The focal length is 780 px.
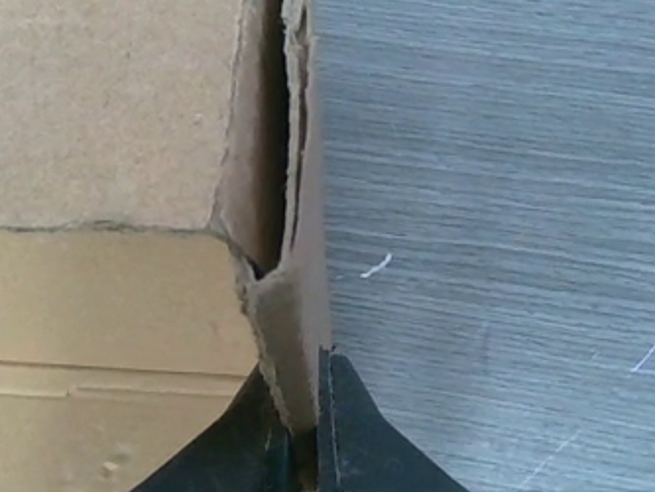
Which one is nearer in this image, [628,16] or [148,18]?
[148,18]

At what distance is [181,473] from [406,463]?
0.085ft

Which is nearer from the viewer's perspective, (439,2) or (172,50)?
(172,50)

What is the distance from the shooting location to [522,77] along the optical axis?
26.0 centimetres

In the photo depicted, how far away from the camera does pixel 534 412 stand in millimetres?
245

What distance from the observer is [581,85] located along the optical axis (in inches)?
10.15

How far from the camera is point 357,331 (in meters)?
0.252

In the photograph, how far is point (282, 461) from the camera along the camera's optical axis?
0.344 ft

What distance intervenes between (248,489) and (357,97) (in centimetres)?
19.7

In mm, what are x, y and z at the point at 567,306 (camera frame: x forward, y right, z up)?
(249, 77, -19)

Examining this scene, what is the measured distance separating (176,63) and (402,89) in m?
0.188

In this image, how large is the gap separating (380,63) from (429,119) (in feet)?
0.083

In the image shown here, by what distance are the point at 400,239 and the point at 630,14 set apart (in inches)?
4.21

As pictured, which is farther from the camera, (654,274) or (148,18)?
(654,274)

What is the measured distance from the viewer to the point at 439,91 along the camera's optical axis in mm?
261

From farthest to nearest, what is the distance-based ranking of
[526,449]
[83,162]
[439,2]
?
1. [439,2]
2. [526,449]
3. [83,162]

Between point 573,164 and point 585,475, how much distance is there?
99mm

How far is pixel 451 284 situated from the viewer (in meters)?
0.252

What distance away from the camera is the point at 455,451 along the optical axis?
0.245 m

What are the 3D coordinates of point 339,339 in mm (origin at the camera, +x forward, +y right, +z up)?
(251, 4, -31)

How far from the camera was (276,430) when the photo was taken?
4.12 inches

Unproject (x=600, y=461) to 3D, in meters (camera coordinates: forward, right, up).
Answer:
(0.242, 0.086, -0.068)

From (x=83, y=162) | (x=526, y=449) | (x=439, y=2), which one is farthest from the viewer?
(x=439, y=2)
